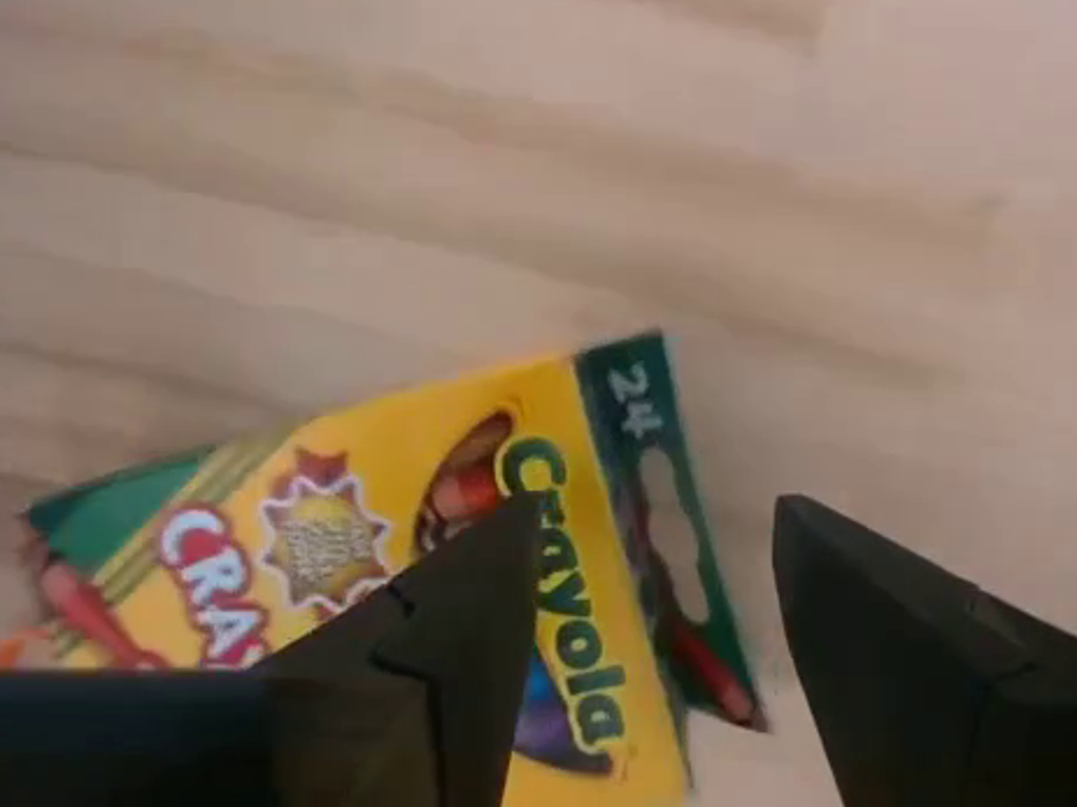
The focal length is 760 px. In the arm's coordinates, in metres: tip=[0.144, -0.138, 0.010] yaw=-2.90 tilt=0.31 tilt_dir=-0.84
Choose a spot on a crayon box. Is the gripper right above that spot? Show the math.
Crayon box: at (371, 463)
Spot straight below the gripper: (679, 497)
Offset right in the picture ≈ -0.045 m
Offset up in the picture ≈ 0.007 m
Picture right, in the arm's axes = (cos(yaw), sin(yaw)) = (cos(-2.90), sin(-2.90)) = (-0.971, -0.239)
Picture up, in the arm's axes = (-sin(yaw), cos(yaw)) = (0.239, -0.971)
Move = offset right × picture right + offset up × picture up = -0.045 × (-0.971, -0.239) + 0.007 × (0.239, -0.971) = (0.045, 0.004) m
New position = tip + move = (0.144, -0.138) + (0.045, 0.004) = (0.189, -0.134) m
Distance to move = √(0.045² + 0.004²) = 0.045 m
Lined up (within 0.02 m)? 0.045 ≥ 0.02, so no
